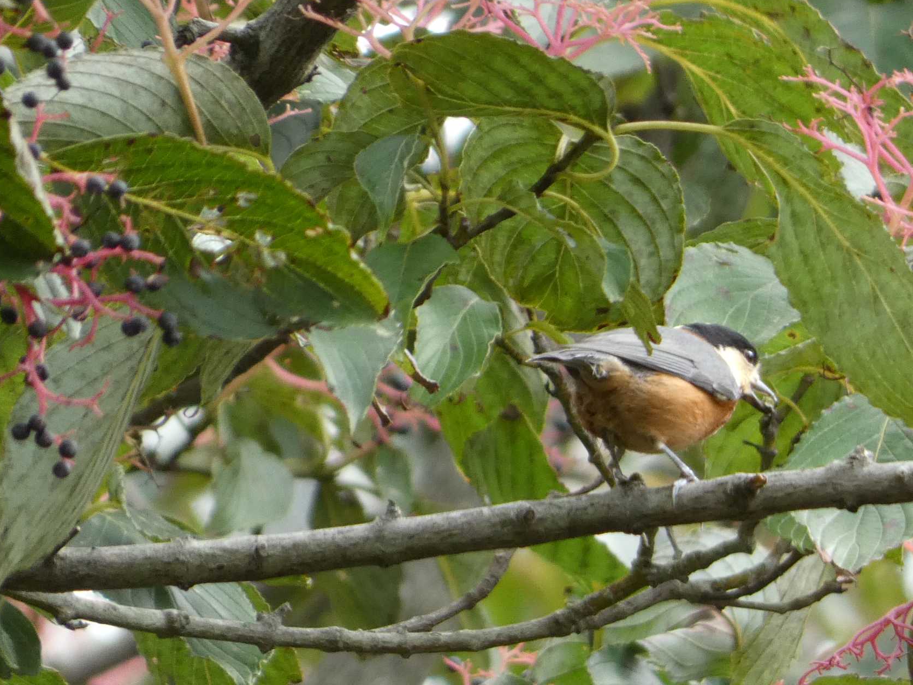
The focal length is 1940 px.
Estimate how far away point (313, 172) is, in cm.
74.7
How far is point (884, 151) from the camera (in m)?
0.823
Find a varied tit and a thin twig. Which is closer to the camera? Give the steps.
Varied tit: at (660, 387), depth ≈ 104.5 cm
Thin twig: at (460, 602), depth ≈ 84.1 cm
Compare the depths: 84.1 < 104.5
Closer: thin twig
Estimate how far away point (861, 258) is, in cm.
74.8
